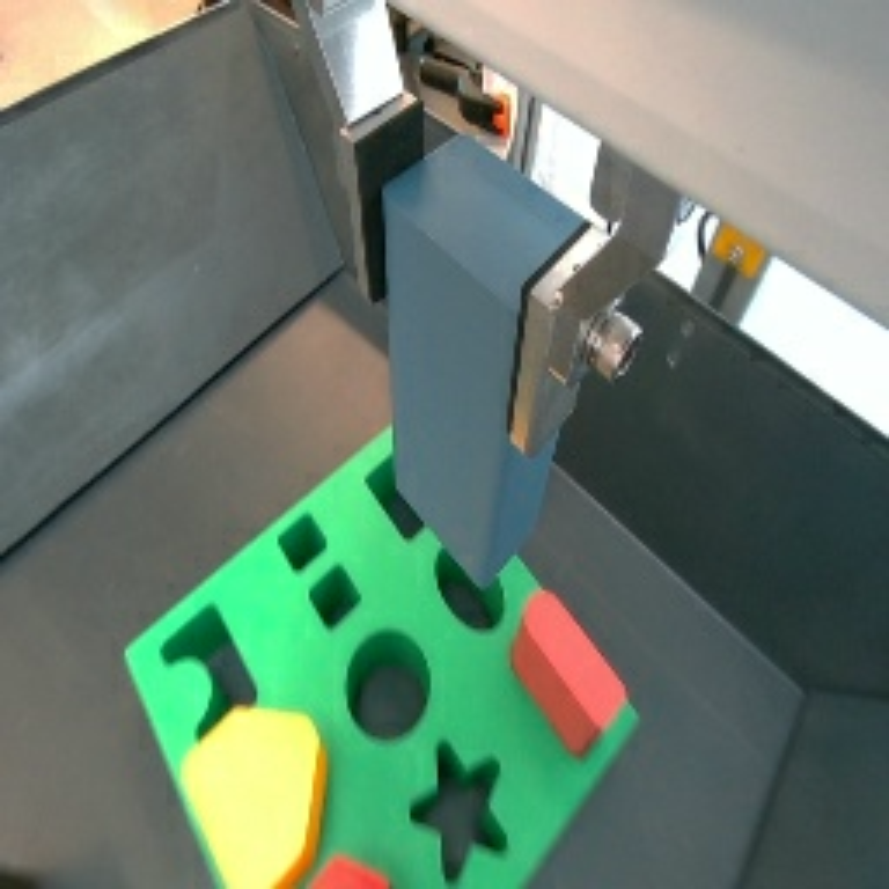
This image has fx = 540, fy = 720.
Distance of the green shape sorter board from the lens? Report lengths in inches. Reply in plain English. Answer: Along the camera's viewing axis, the green shape sorter board is 14.7 in out.
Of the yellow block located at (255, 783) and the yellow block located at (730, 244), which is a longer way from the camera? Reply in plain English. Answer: Comparing the yellow block located at (255, 783) with the yellow block located at (730, 244), the object at greater depth is the yellow block located at (730, 244).
